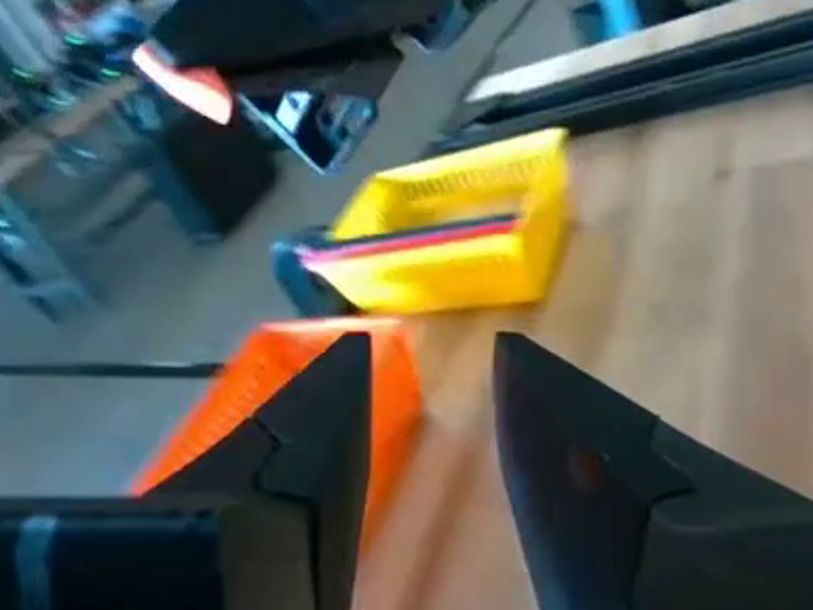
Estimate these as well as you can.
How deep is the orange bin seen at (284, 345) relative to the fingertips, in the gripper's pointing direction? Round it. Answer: 0.27 m
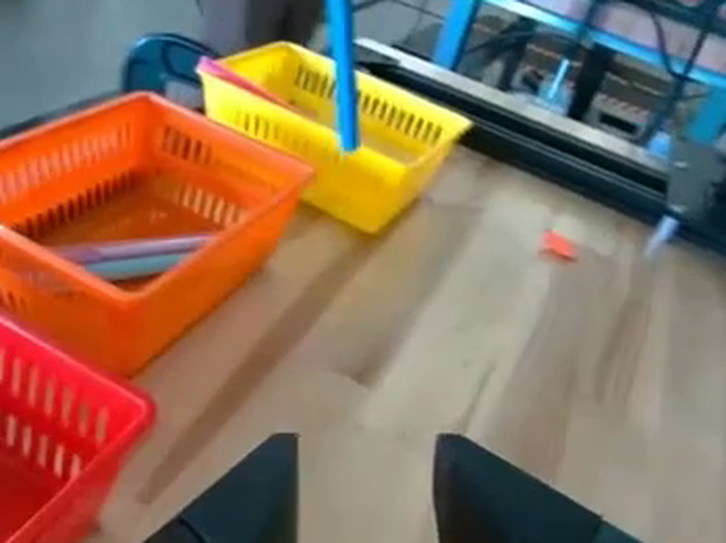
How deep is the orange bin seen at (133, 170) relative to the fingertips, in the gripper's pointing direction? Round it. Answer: 0.29 m
